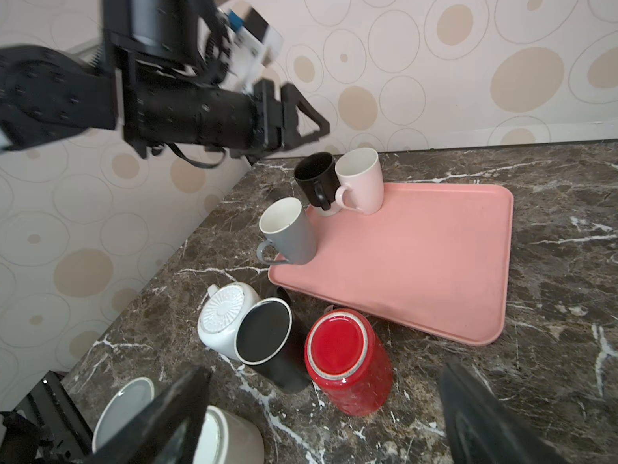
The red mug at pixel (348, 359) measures 7.9 cm across.
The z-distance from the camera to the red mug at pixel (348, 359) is 27.3 cm.
